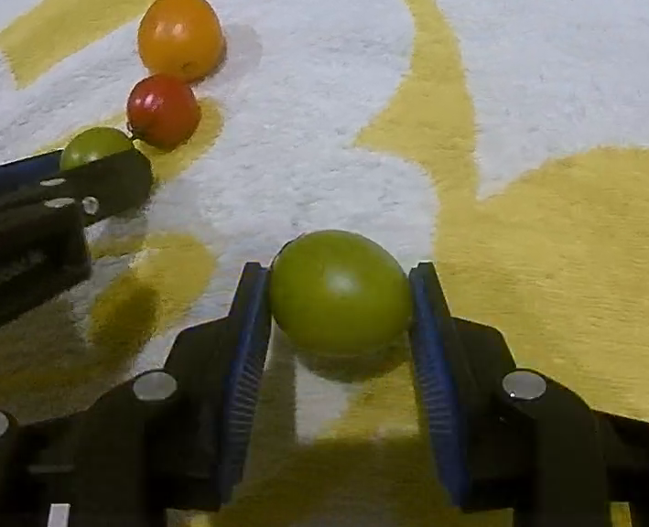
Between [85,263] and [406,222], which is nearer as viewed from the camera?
[85,263]

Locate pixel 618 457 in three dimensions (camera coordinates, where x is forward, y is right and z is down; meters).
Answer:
(0.072, 0.042, 0.031)

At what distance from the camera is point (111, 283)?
0.177 m

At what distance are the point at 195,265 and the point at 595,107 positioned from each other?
138mm

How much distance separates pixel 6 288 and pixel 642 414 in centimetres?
14.3

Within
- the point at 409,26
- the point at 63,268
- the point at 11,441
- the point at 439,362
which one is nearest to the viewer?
the point at 11,441

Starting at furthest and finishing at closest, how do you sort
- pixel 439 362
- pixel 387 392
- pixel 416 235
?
1. pixel 416 235
2. pixel 387 392
3. pixel 439 362

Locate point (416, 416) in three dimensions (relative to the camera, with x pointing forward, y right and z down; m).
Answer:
(0.134, 0.022, 0.038)

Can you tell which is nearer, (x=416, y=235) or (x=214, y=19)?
(x=416, y=235)

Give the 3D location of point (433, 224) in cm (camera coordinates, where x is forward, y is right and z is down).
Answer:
(16.0, 3.1, -1.1)

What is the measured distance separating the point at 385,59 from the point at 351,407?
128mm

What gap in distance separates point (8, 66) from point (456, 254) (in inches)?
9.92

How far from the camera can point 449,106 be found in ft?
0.591

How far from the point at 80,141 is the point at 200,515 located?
0.129 meters

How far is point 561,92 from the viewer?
17.0cm

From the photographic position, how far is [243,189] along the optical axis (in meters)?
0.185

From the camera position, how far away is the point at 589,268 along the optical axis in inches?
5.47

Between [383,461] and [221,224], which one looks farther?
[221,224]

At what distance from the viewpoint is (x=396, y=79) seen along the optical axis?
19.3cm

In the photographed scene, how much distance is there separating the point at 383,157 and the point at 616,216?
0.075 meters

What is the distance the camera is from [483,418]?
7.9 cm

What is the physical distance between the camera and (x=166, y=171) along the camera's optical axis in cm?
19.9

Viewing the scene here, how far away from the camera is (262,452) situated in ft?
0.456
